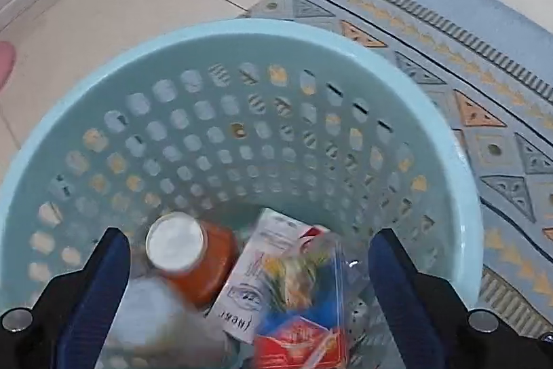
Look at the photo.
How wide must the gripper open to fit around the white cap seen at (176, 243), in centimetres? 5 centimetres
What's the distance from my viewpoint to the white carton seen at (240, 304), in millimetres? 373 millimetres
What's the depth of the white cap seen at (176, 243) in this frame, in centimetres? 33 centimetres
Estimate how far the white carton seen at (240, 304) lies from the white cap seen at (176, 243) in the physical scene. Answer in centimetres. 10 centimetres
